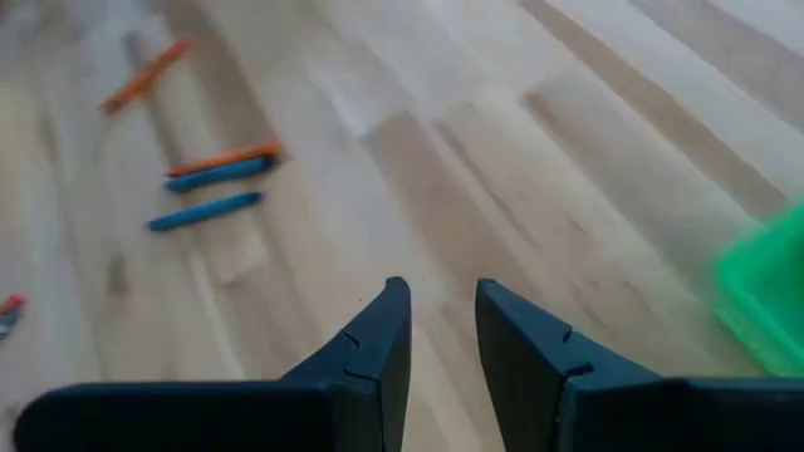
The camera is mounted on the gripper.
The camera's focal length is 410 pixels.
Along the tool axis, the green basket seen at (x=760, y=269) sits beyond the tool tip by 2.6 inches.
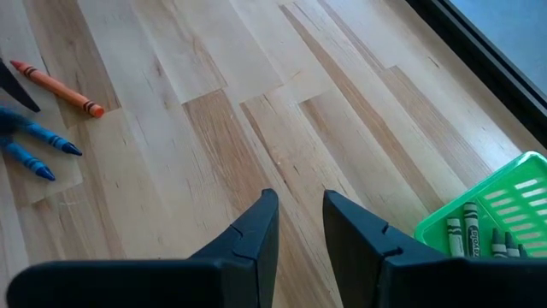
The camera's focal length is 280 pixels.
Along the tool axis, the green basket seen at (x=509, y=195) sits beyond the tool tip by 3.4 inches.
